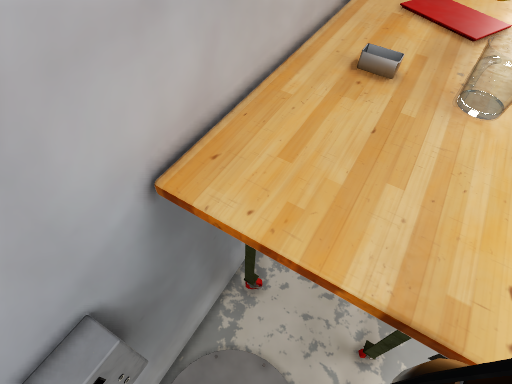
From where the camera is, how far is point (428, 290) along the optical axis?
1.482 ft

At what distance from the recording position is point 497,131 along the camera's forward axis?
684 mm

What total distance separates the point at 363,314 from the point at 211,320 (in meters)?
0.67

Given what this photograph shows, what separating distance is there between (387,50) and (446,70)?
18.3cm

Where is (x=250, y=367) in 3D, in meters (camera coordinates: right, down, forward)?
(-0.021, 0.686, 1.195)

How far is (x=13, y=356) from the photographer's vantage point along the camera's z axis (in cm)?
46.6

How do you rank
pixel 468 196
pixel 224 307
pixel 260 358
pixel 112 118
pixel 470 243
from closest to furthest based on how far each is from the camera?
1. pixel 112 118
2. pixel 470 243
3. pixel 468 196
4. pixel 260 358
5. pixel 224 307

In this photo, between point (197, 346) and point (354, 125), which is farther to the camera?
point (197, 346)

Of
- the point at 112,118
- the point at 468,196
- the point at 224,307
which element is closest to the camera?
the point at 112,118

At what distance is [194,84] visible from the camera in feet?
1.84

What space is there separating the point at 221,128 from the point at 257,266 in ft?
3.13

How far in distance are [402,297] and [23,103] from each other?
534 millimetres

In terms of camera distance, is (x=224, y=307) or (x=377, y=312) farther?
(x=224, y=307)

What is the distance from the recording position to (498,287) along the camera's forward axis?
1.505 feet

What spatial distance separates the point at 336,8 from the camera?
3.479 feet

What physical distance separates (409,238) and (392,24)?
821 mm

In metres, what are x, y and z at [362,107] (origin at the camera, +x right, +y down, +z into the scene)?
(0.251, -0.199, 0.720)

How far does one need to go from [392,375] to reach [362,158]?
3.410ft

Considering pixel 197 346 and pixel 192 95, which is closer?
pixel 192 95

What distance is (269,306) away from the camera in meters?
1.35

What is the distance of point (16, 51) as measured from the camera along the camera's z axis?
298 mm

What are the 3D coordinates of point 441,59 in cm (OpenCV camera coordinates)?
(52.9, -37.8, 87.2)

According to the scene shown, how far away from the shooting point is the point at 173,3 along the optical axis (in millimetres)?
438
